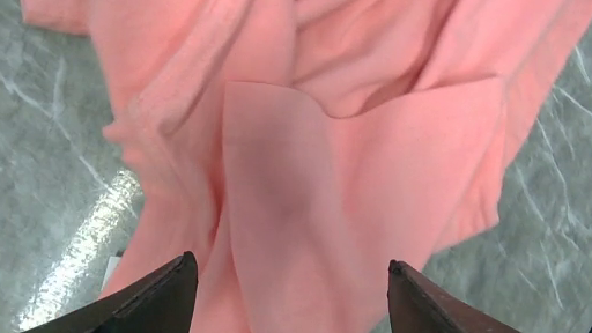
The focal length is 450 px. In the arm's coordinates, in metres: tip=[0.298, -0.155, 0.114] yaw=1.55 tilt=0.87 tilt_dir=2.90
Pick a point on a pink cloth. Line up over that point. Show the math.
Pink cloth: at (323, 167)
Spot straight below the gripper: (253, 240)
Gap right in the image ≈ 0.034 m
Gap up in the image ≈ 0.040 m
Image right, in the arm's axes = (cos(yaw), sin(yaw)) = (cos(1.55), sin(1.55)) = (0.021, 1.000)
Image up, in the arm's axes = (-sin(yaw), cos(yaw)) = (-1.000, 0.021)
Move = gap right × image right + gap up × image up = 0.034 × (0.021, 1.000) + 0.040 × (-1.000, 0.021) = (-0.039, 0.035) m
Target = tip + move = (0.298, -0.155) + (-0.039, 0.035) = (0.259, -0.120) m
Distance to move = √((-0.039)² + 0.035²) = 0.052 m
Lined up already (within 0.02 m)? 0.052 ≥ 0.02, so no
